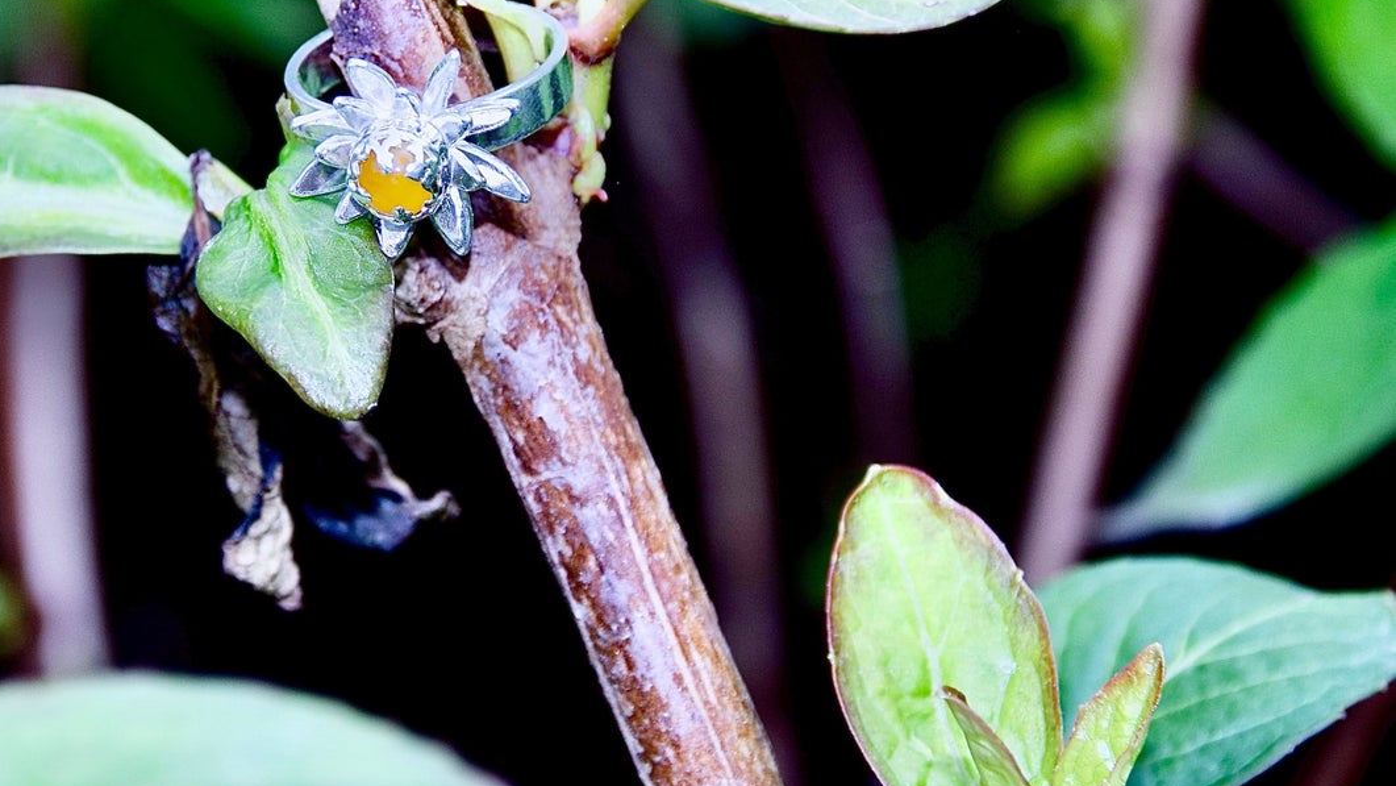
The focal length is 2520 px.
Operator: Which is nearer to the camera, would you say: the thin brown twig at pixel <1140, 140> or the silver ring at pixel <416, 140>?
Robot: The silver ring.
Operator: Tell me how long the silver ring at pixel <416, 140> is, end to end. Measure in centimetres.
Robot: 1.6 centimetres.
